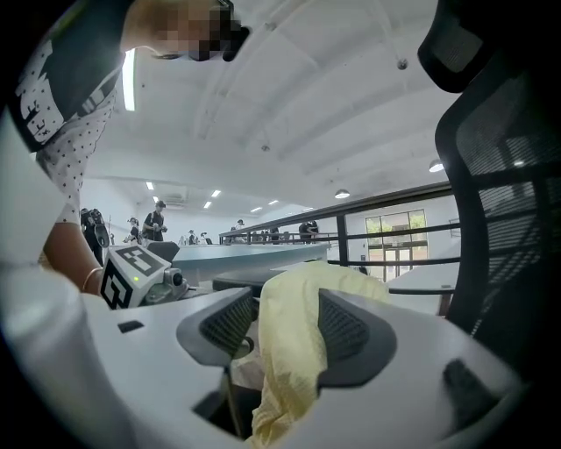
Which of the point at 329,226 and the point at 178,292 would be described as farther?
the point at 329,226

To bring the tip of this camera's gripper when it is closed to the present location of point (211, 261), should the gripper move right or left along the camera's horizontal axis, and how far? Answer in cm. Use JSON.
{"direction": "left", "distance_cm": 21.2}

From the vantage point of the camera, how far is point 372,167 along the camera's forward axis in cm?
446.9

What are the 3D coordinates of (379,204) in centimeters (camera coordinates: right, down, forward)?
(57.3, -11.8, 69.7)

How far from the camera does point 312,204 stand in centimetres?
581.1

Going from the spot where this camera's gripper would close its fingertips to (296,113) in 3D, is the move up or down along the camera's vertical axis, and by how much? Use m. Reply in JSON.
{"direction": "up", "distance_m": 2.736}

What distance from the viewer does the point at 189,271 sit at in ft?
1.051

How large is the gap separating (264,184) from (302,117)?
88.21 inches

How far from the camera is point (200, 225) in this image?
5.835 m

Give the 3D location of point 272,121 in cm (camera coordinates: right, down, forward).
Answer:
(-29.5, -246.8, 269.5)

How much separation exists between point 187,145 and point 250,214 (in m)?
4.403

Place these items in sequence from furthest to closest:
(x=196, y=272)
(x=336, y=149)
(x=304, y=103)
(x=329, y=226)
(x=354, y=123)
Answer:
(x=329, y=226) > (x=336, y=149) > (x=354, y=123) > (x=304, y=103) > (x=196, y=272)

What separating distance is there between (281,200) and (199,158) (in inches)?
112.77

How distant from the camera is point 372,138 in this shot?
3213 mm

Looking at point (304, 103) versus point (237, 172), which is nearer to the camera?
point (304, 103)

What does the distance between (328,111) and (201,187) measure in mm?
3627

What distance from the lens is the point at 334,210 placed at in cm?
91.7

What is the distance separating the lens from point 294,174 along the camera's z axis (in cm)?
509.8

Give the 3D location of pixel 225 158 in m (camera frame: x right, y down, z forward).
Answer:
(-1.622, -1.825, 3.255)

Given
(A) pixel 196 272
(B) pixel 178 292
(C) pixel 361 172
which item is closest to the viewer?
(B) pixel 178 292

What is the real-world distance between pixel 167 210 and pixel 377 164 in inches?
364.88

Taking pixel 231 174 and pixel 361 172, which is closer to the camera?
pixel 231 174

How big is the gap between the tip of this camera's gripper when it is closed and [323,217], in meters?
0.964

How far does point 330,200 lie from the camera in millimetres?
6956

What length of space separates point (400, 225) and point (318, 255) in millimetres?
7536

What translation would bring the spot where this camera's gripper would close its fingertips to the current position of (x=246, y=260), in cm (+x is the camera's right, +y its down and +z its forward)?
(-12.3, 7.0, 33.2)

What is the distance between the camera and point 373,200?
28.06 inches
